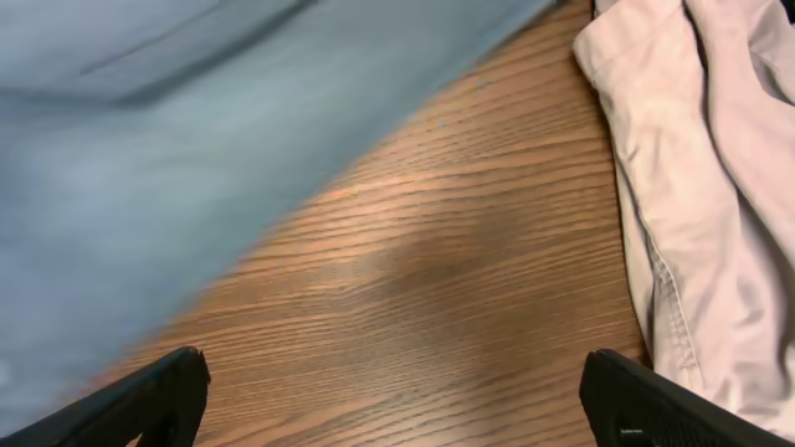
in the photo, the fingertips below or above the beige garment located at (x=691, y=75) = below
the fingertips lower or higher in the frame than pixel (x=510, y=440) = higher
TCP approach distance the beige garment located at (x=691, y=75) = 18.8 cm
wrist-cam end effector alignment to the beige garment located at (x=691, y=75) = right: 18.0 cm and up: 5.2 cm
